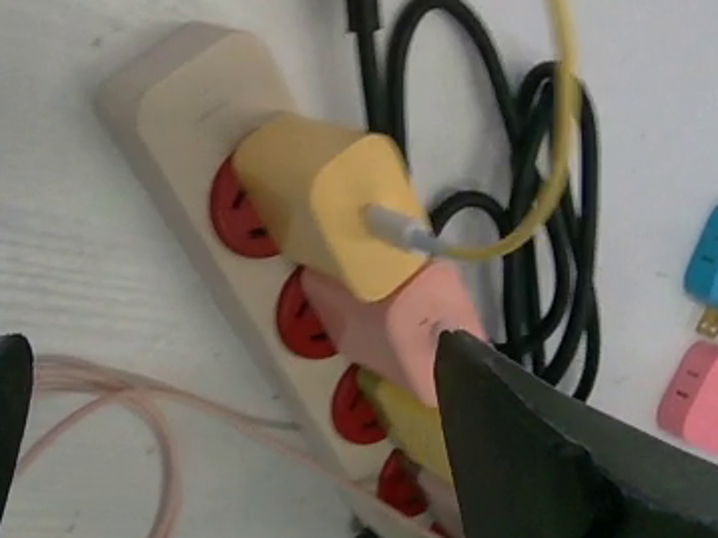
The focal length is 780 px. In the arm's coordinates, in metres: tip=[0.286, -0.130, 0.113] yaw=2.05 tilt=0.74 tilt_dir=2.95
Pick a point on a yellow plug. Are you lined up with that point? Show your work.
Yellow plug: pixel (311, 175)
Where the gripper would land if it went straight down: (77, 210)
Gap right in the image ≈ 0.037 m
Gap up in the image ≈ 0.021 m
Image right, in the arm's axes = (cos(yaw), sin(yaw)) = (cos(2.05), sin(2.05)) = (-0.461, 0.887)
Image up, in the arm's axes = (-sin(yaw), cos(yaw)) = (-0.887, -0.461)
Move = gap right · image right + gap up · image up = 0.037 · (-0.461, 0.887) + 0.021 · (-0.887, -0.461) = (-0.036, 0.023) m
New position = tip + move = (0.286, -0.130) + (-0.036, 0.023) = (0.250, -0.107) m
Length of the move = √((-0.036)² + 0.023²) = 0.043 m
Lined up (within 0.02 m)? 0.043 ≥ 0.02, so no
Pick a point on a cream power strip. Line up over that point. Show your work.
Cream power strip: pixel (181, 105)
Where the gripper would land if it went straight down: (77, 210)
Gap right in the image ≈ 0.023 m
Gap up in the image ≈ 0.033 m
Image right, in the arm's axes = (cos(yaw), sin(yaw)) = (cos(2.05), sin(2.05)) = (-0.461, 0.887)
Image up, in the arm's axes = (-sin(yaw), cos(yaw)) = (-0.887, -0.461)
Move = gap right · image right + gap up · image up = 0.023 · (-0.461, 0.887) + 0.033 · (-0.887, -0.461) = (-0.040, 0.005) m
New position = tip + move = (0.286, -0.130) + (-0.040, 0.005) = (0.246, -0.125) m
Length of the move = √((-0.040)² + 0.005²) = 0.040 m
Lined up already (within 0.02 m)? 0.040 ≥ 0.02, so no
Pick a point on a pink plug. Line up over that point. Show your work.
Pink plug: pixel (712, 392)
Where the gripper would land if it went straight down: (77, 210)
Gap right in the image ≈ 0.340 m
Gap up in the image ≈ -0.148 m
Image right, in the arm's axes = (cos(yaw), sin(yaw)) = (cos(2.05), sin(2.05)) = (-0.461, 0.887)
Image up, in the arm's axes = (-sin(yaw), cos(yaw)) = (-0.887, -0.461)
Move = gap right · image right + gap up · image up = 0.340 · (-0.461, 0.887) + (-0.148) · (-0.887, -0.461) = (-0.025, 0.370) m
New position = tip + move = (0.286, -0.130) + (-0.025, 0.370) = (0.261, 0.240) m
Length of the move = √((-0.025)² + 0.370²) = 0.371 m
Lined up already (within 0.02 m)? 0.371 ≥ 0.02, so no
